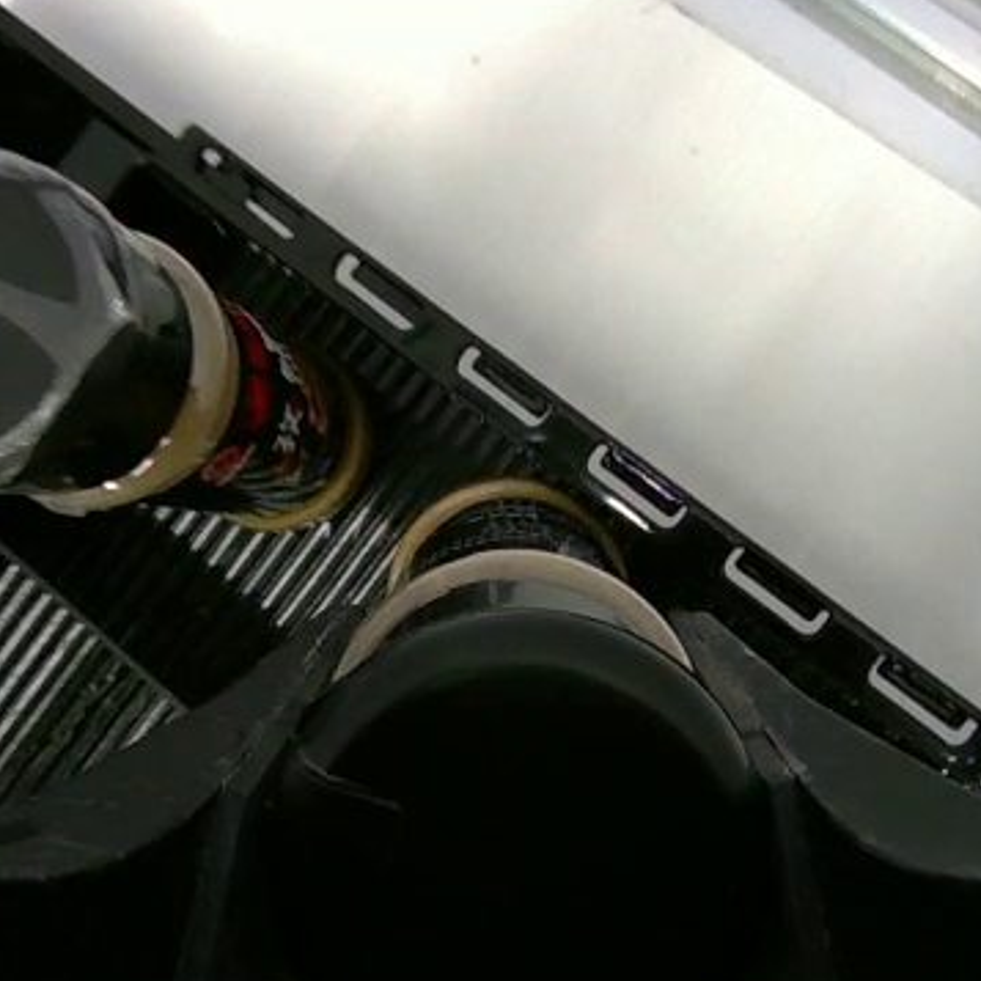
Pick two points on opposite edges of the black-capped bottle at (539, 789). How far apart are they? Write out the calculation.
Real size ≈ 3.9 cm
Edge pixels: (287, 952), (701, 686)
Size in the image = √((701 - 287)² + (952 - 686)²) = 492 px
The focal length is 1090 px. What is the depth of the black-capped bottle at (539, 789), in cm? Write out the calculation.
Distance from the camera = focal length · real size / size in the image = 1090 · 3.9 / 492 = 8.6 cm
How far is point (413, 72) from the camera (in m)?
0.238
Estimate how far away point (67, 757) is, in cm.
9.2
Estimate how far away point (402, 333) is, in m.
0.179
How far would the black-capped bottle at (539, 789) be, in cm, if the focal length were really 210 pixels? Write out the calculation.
Distance from the camera = focal length · real size / size in the image = 210 · 3.9 / 492 = 1.7 cm
